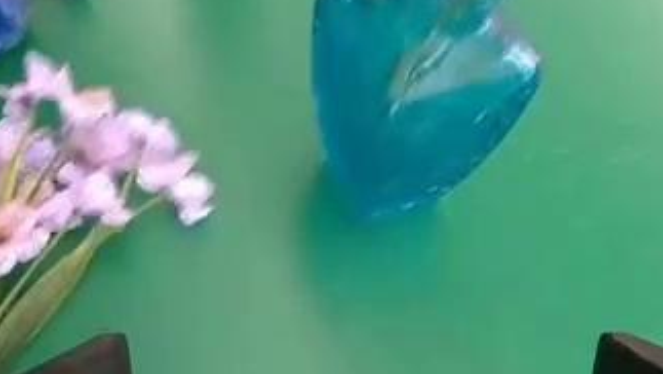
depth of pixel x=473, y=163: 27.9 centimetres
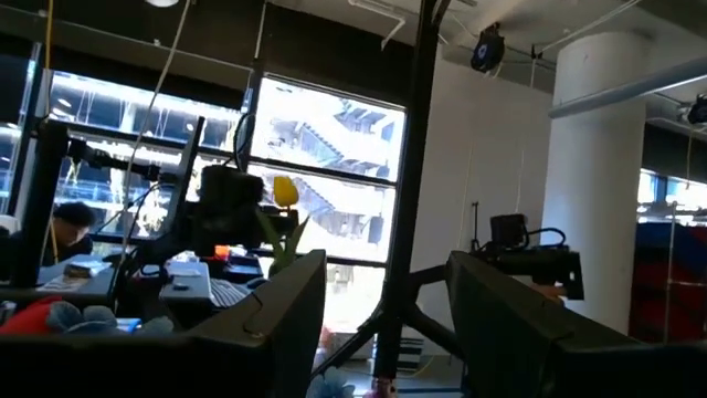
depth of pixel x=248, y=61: 323.6 centimetres
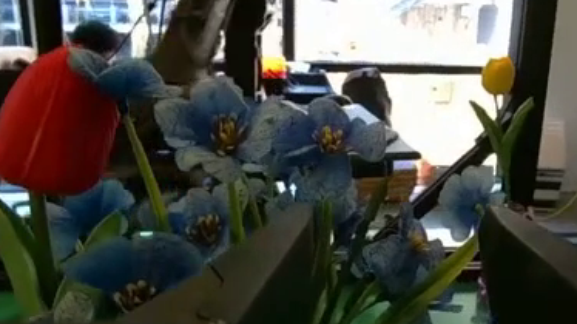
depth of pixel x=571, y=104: 305.8 centimetres
